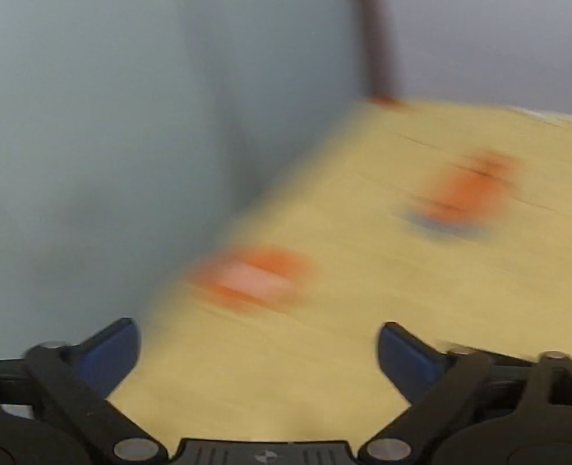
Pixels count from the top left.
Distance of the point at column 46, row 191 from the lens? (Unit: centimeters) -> 50.9 centimeters
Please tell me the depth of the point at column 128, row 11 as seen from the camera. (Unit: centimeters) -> 57.0 centimeters
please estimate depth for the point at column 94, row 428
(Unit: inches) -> 2.5 inches
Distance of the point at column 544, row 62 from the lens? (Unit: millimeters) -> 1124 millimeters
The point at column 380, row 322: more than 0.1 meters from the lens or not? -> yes
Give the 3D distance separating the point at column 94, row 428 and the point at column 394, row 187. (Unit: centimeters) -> 48.0 centimeters
